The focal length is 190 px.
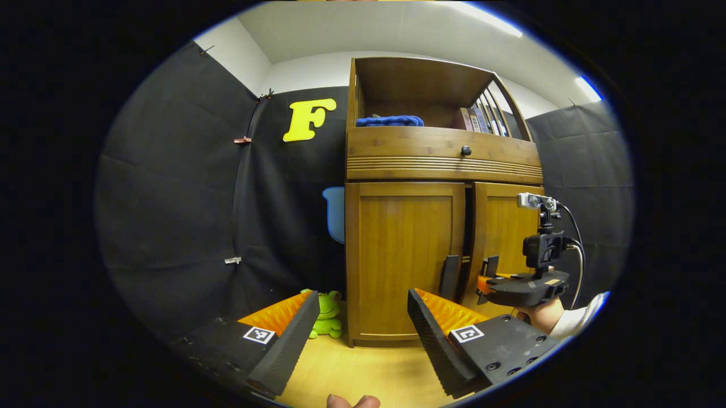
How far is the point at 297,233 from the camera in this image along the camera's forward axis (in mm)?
882

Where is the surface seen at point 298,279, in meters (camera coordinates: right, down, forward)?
(-0.356, 0.458, 0.894)

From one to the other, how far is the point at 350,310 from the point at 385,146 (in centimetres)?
49.4

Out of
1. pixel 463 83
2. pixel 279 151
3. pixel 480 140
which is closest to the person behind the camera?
pixel 480 140

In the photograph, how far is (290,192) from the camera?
87.9 centimetres

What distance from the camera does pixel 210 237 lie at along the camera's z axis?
60.8 centimetres

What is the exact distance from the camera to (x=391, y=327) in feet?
1.348

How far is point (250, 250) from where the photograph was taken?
0.834 m

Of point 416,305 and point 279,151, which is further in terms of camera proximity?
point 279,151

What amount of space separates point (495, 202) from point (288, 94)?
128.3cm

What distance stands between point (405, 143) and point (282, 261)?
89.0 cm

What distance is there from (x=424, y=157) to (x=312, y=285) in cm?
91.0

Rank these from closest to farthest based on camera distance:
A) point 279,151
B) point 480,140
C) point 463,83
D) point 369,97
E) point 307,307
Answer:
point 307,307 → point 480,140 → point 463,83 → point 369,97 → point 279,151

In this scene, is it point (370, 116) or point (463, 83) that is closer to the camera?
point (463, 83)

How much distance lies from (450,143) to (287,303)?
1.550 ft

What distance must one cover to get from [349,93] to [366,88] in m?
0.346

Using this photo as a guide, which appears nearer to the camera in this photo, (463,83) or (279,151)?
(463,83)

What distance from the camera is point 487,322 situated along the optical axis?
63 millimetres

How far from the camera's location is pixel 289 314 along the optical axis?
97 millimetres

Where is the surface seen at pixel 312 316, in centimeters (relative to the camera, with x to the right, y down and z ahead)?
(-4.0, 10.1, 11.8)

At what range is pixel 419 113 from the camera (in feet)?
2.612

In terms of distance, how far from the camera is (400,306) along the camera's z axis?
40.6cm

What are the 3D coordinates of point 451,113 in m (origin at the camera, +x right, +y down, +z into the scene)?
(0.479, -0.571, 0.765)
